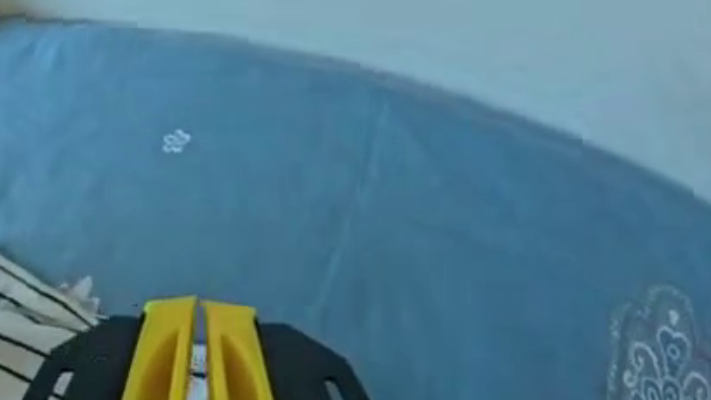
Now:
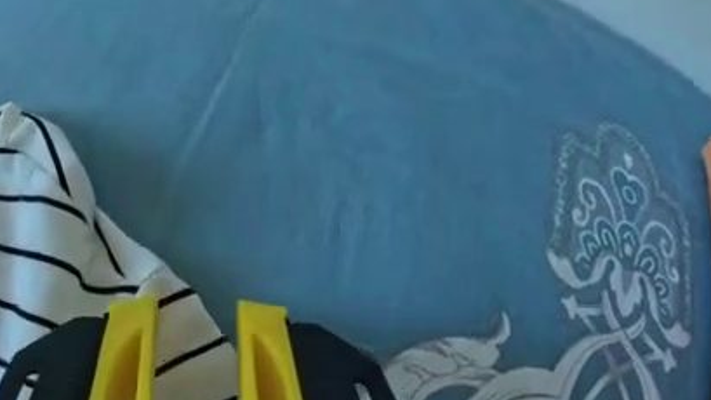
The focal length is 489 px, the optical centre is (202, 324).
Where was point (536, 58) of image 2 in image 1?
[596, 226]
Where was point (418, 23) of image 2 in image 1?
[495, 200]
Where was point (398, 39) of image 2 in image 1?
[479, 218]
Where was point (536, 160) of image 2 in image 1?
[594, 330]
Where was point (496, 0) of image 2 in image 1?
[561, 168]
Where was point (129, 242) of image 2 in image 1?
out of view
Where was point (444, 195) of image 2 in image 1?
[517, 371]
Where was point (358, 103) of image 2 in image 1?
[447, 286]
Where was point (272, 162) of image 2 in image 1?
[376, 344]
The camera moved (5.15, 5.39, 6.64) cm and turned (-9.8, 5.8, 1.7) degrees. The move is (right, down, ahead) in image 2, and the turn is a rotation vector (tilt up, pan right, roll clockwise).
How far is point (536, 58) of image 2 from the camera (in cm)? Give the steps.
Match in image 1: (596, 226)
Lens distortion: too large to triangulate
Estimated depth: about 31.9 cm
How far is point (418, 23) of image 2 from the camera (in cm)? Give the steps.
Match in image 1: (495, 200)
Lens distortion: too large to triangulate
Estimated depth: about 33.4 cm
